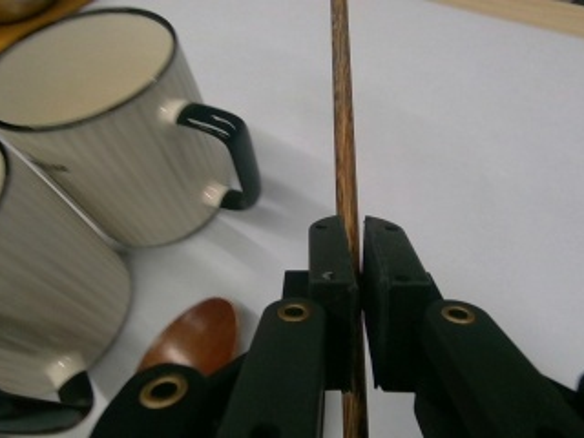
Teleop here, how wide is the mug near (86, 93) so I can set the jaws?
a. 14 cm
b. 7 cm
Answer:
b. 7 cm
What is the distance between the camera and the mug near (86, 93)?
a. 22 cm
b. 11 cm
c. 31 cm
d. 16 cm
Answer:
a. 22 cm
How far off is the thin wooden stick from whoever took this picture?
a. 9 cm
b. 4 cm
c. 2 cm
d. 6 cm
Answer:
a. 9 cm
